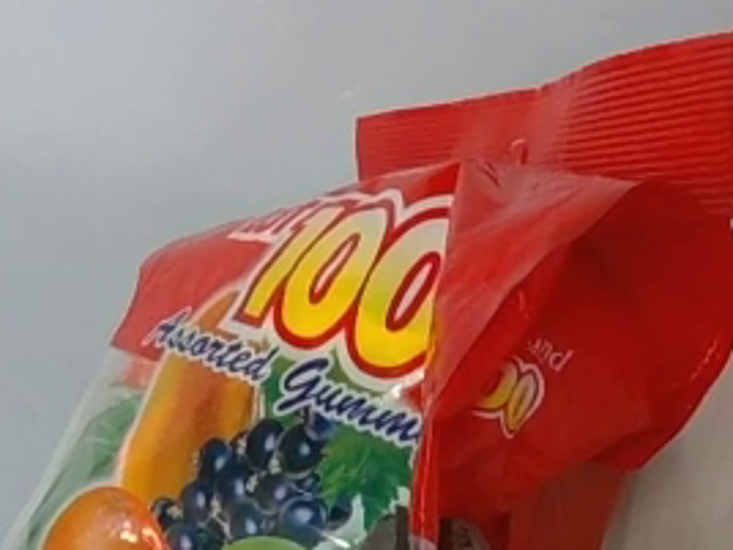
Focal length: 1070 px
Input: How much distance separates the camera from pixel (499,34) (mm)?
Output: 353 mm
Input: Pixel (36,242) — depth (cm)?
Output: 44.9 cm
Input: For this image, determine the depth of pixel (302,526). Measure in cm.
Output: 15.5 cm
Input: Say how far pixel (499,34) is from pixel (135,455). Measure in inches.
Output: 8.6 in
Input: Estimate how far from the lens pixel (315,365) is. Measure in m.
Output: 0.166 m
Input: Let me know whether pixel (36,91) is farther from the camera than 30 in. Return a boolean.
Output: false
